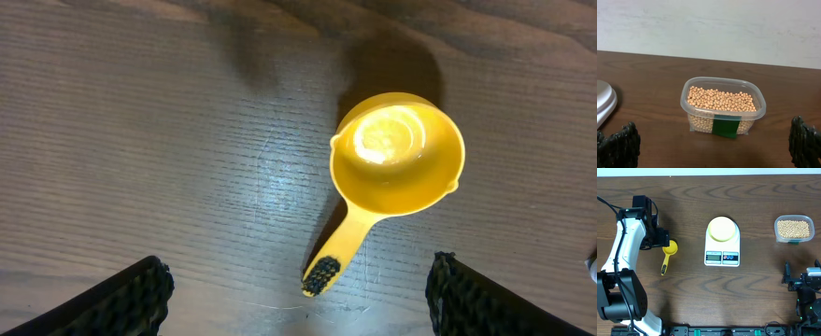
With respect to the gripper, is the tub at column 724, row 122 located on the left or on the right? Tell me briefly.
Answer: Easy: right.
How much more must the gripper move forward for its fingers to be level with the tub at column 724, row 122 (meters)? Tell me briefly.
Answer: That'd be 0.143 metres.
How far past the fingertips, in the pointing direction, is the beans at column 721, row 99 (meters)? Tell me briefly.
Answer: Approximately 0.195 metres.
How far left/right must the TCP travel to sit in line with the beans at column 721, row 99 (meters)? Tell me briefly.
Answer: My estimate is 0.020 metres right.
